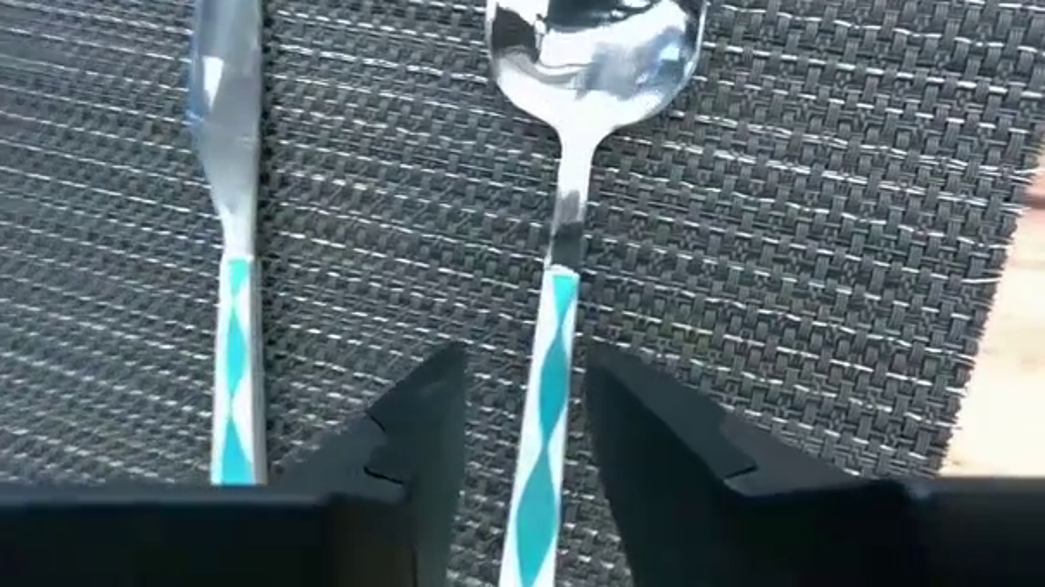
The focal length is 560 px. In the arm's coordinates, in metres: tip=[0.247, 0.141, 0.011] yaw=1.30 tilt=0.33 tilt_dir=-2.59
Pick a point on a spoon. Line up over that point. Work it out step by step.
Spoon: pixel (557, 225)
Spot straight below the gripper: (553, 349)
Error right in the image ≈ 0.000 m
Error up in the image ≈ 0.028 m
Image right, in the arm's axes = (cos(yaw), sin(yaw)) = (cos(1.30), sin(1.30)) = (0.267, 0.964)
Image up, in the arm's axes = (-sin(yaw), cos(yaw)) = (-0.964, 0.267)
Move = error right × image right + error up × image up = 0.000 × (0.267, 0.964) + 0.028 × (-0.964, 0.267) = (-0.027, 0.007) m
New position = tip + move = (0.247, 0.141) + (-0.027, 0.007) = (0.220, 0.148) m
Distance to move = √((-0.027)² + 0.007²) = 0.028 m
Lined up already (within 0.02 m)? 0.028 ≥ 0.02, so no
